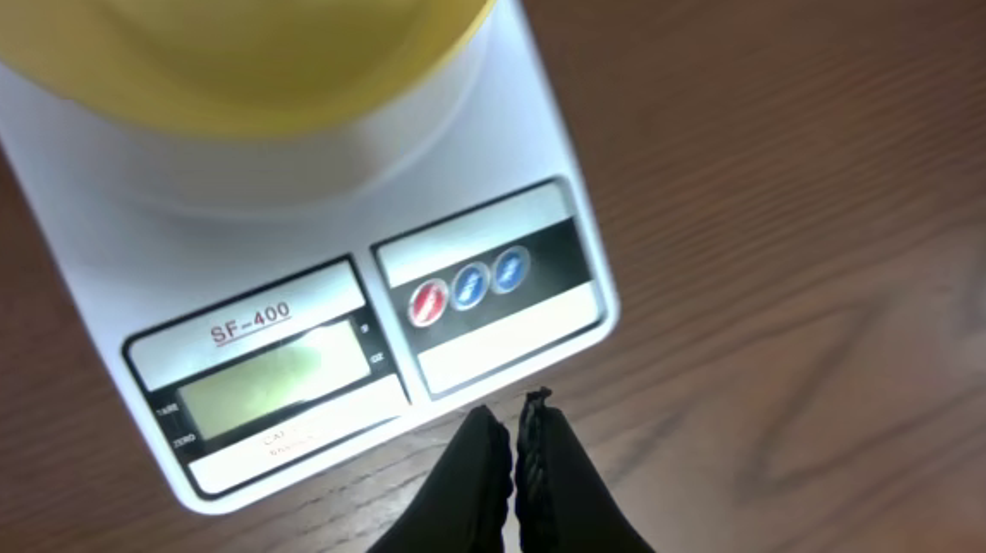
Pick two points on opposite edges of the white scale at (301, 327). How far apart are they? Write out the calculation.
True span ≈ 15.0 cm
Edges: (70, 290), (543, 77)
Span in pixels = √((543 − 70)² + (290 − 77)²) = 519 px
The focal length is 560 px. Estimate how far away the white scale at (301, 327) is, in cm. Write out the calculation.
Depth = focal length × true span / span in pixels = 560 × 15.0 / 519 = 16.2 cm
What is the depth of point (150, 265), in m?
0.154
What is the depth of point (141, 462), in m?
0.173
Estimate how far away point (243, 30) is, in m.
0.147
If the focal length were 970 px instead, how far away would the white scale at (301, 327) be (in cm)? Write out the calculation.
Depth = focal length × true span / span in pixels = 970 × 15.0 / 519 = 28.0 cm
